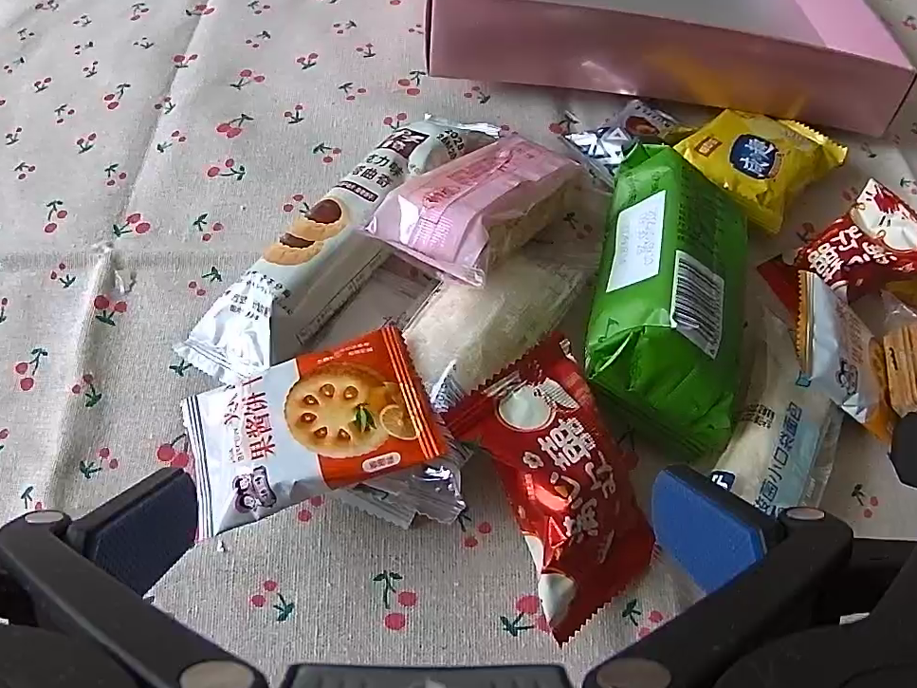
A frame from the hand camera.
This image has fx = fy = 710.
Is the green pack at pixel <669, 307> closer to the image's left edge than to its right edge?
no
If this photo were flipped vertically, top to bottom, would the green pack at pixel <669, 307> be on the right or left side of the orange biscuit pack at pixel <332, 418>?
right
